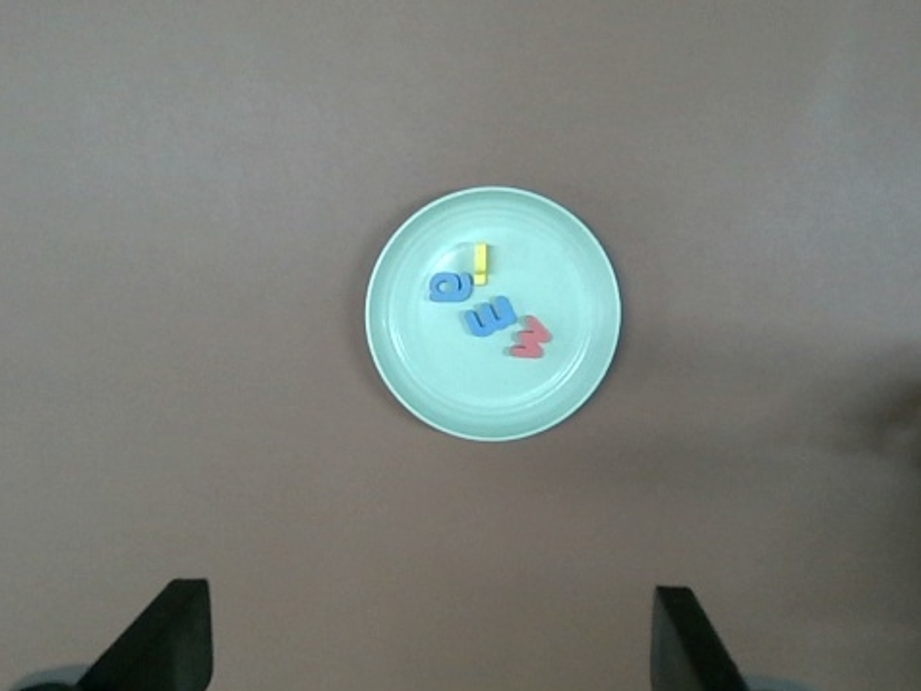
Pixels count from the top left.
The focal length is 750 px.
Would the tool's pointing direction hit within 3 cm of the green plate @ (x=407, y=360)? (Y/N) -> N
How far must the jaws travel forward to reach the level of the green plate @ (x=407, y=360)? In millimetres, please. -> Approximately 444 mm.
